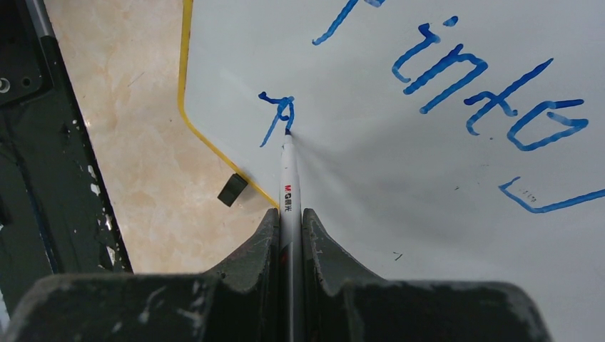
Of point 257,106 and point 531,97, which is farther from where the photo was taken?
point 257,106

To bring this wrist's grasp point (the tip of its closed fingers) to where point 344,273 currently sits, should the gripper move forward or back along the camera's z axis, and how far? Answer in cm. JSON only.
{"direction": "back", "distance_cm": 7.4}

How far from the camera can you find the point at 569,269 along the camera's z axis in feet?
0.426

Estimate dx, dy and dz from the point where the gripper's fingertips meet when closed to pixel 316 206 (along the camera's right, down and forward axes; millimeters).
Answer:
(13, 2, 59)

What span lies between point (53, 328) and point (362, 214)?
16.7 centimetres

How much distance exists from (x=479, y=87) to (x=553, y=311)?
0.120m

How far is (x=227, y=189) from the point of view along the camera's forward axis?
9.08 inches

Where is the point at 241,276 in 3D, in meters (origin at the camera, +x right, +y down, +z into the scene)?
(-0.014, 0.023, 0.070)

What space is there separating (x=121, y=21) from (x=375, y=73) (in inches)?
10.12

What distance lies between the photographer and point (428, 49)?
4.41 inches

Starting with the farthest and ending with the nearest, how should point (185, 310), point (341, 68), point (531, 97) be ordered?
point (341, 68) → point (531, 97) → point (185, 310)

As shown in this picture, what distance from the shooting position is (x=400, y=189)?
157mm

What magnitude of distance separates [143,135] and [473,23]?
10.31 inches

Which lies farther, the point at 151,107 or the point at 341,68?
the point at 151,107

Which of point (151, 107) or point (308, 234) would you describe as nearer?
point (308, 234)

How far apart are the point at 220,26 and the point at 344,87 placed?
7.6 centimetres

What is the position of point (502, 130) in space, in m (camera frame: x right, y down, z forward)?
(0.074, -0.016, 0.114)

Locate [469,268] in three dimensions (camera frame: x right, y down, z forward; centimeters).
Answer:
(8.8, 5.0, 16.2)

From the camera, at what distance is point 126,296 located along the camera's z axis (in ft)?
0.107

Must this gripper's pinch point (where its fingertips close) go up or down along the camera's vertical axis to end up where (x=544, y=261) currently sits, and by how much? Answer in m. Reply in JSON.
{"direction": "down", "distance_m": 0.019}

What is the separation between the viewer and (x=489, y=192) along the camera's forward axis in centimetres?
13.1

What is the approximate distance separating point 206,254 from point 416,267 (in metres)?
0.173

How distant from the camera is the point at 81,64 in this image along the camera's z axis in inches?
10.86

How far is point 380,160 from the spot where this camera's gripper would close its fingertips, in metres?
0.051

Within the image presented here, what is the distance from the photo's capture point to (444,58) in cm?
11.1

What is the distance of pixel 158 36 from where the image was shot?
26.9cm

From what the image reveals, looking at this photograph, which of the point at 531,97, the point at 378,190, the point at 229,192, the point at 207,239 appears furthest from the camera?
the point at 207,239
